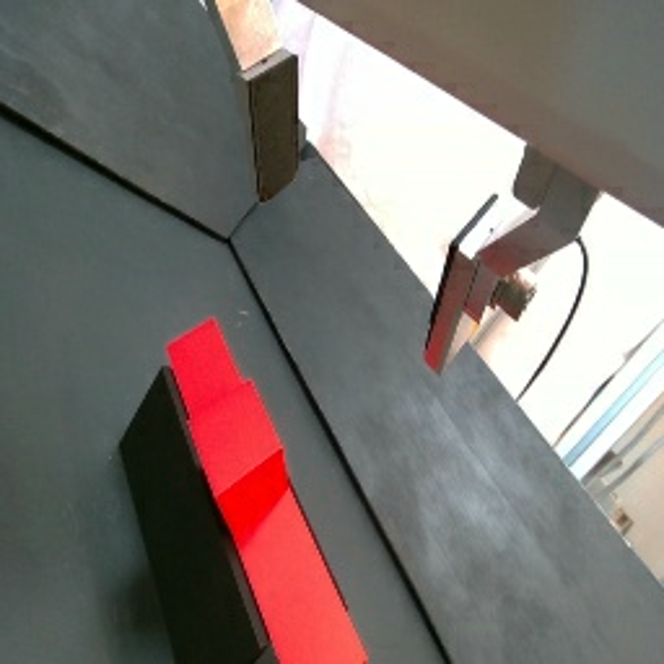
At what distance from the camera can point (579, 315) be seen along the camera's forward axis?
1.650 ft

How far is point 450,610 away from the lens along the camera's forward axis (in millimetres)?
348

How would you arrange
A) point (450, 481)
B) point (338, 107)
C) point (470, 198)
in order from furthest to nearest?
point (338, 107) > point (470, 198) > point (450, 481)

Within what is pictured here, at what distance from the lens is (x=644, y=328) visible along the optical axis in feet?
1.506

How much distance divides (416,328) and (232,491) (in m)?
0.374

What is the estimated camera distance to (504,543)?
378mm

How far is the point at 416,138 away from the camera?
1.982 feet

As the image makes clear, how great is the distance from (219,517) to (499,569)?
0.292 meters

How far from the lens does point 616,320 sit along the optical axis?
47.6 cm

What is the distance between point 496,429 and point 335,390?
177 mm

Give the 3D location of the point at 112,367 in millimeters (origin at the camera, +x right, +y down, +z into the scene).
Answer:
(-140, 16, 267)

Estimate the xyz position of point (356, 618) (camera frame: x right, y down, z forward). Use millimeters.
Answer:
(23, 153, 290)

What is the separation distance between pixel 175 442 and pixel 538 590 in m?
0.335

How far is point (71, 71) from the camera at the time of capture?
1.269ft

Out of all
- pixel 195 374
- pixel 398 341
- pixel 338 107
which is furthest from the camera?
pixel 338 107

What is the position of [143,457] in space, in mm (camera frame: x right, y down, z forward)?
(-97, 50, 217)

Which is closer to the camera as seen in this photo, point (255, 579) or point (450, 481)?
point (255, 579)

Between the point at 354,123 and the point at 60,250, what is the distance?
497 mm

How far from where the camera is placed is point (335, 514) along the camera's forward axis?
1.159ft

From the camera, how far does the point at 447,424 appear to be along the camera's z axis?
0.438 m

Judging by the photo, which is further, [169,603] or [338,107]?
[338,107]

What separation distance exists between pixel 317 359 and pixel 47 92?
1.076 ft

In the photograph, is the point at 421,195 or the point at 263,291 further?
the point at 421,195
